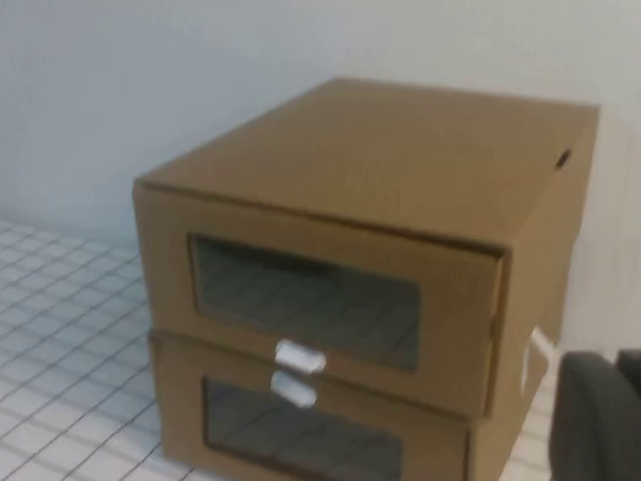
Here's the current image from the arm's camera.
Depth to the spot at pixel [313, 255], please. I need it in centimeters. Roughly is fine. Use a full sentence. By my estimate, the spot at pixel [313, 255] is 50 cm from the camera.
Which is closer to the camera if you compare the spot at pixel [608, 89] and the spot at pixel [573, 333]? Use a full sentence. Between the spot at pixel [573, 333] and the spot at pixel [608, 89], the nearer to the camera turns out to be the spot at pixel [608, 89].
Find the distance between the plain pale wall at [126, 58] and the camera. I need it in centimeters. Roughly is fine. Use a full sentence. The camera is separated from the plain pale wall at [126, 58] by 95 cm.
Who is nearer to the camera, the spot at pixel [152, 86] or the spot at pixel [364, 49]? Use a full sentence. Of the spot at pixel [152, 86] and the spot at pixel [364, 49], the shallower in depth is the spot at pixel [364, 49].
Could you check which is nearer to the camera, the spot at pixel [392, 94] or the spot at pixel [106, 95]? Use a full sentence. Between the spot at pixel [392, 94] and the spot at pixel [106, 95], the one more in the foreground is the spot at pixel [392, 94].
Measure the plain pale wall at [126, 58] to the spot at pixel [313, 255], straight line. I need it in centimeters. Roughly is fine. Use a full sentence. The straight-line distance between the plain pale wall at [126, 58] and the spot at pixel [313, 255] is 57 cm.
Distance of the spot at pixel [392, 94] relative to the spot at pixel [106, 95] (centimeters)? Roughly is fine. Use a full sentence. Between the spot at pixel [106, 95] and the spot at pixel [392, 94], the distance is 43 cm.
